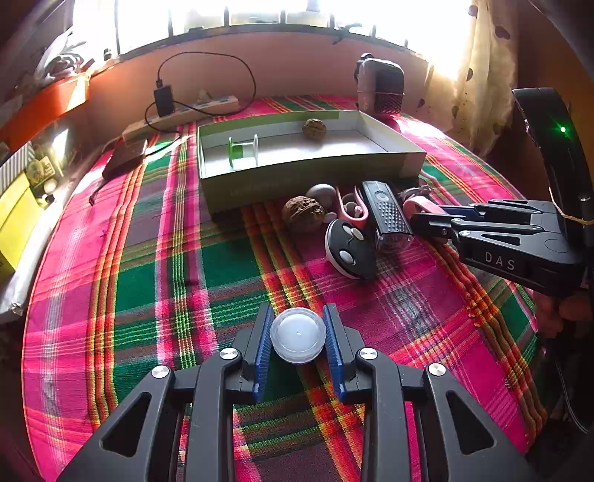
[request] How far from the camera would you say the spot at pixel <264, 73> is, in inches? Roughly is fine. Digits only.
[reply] 18
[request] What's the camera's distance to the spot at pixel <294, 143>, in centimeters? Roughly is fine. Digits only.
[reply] 27
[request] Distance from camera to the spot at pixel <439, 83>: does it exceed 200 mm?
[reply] yes
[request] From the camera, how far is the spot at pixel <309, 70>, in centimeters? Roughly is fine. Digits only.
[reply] 47
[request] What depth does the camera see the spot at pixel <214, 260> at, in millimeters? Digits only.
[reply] 153
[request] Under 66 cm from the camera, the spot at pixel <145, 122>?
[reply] yes
